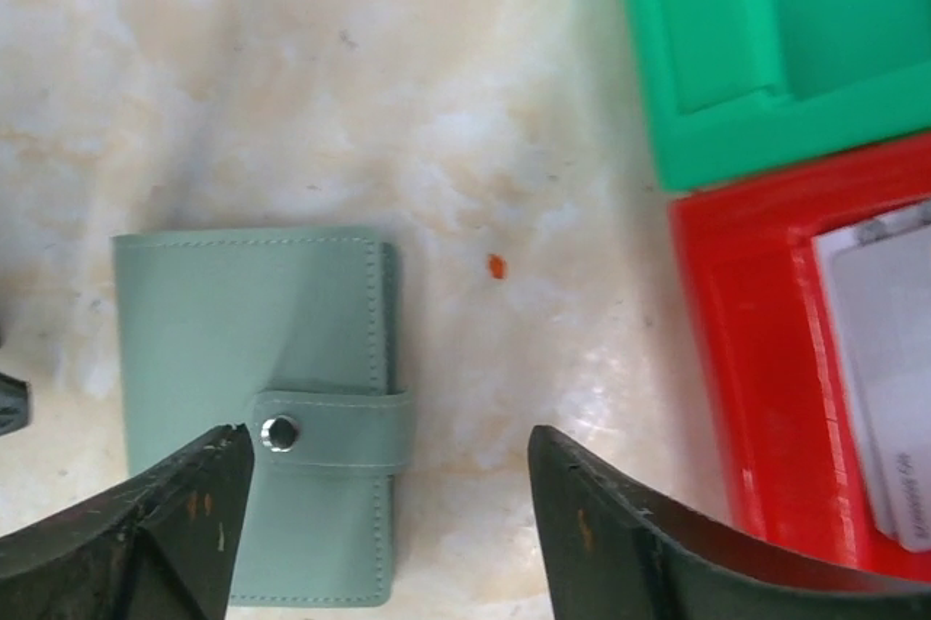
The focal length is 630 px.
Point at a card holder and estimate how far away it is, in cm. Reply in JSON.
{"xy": [257, 308], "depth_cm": 17.1}
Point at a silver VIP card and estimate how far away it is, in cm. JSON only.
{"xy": [924, 283], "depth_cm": 15.7}
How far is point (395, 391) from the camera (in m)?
0.179
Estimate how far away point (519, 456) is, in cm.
18.3
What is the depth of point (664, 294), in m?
0.173
